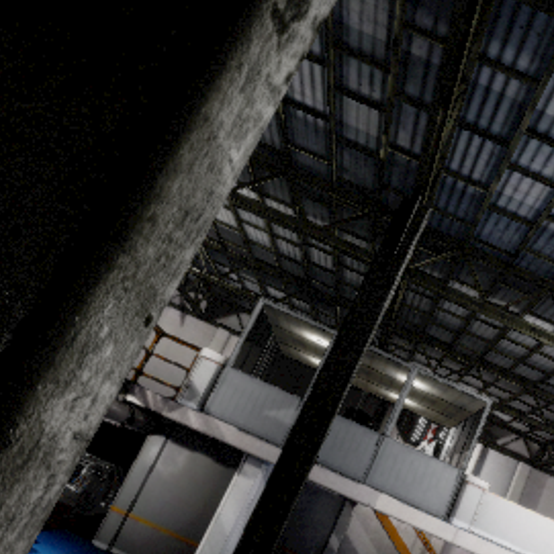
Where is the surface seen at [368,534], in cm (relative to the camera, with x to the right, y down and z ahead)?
(370, 1033, 2504)

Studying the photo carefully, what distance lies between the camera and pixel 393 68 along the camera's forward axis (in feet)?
29.4

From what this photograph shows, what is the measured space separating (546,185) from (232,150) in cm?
893

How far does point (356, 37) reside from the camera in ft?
29.4

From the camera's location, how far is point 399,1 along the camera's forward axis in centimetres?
783

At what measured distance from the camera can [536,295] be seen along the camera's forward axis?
1216 centimetres

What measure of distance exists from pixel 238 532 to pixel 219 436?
8.06ft

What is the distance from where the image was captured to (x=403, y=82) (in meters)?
9.24

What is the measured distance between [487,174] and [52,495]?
972cm

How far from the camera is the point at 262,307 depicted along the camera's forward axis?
16.5 metres

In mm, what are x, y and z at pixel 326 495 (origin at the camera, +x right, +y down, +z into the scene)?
(2050, 8863, 25733)

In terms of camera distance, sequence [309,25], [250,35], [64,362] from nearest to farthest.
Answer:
1. [64,362]
2. [250,35]
3. [309,25]

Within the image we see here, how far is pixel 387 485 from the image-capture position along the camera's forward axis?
46.7ft

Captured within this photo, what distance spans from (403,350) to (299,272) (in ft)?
16.5

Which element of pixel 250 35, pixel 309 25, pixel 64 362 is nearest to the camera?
pixel 64 362

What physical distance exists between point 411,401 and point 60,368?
1857 cm

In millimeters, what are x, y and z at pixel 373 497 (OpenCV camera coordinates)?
(2179, 4980, 14135)

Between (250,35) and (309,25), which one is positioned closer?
(250,35)

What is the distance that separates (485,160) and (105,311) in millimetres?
9397

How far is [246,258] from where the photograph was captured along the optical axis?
832 inches

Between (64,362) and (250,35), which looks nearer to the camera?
(64,362)

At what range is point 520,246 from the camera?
37.5ft
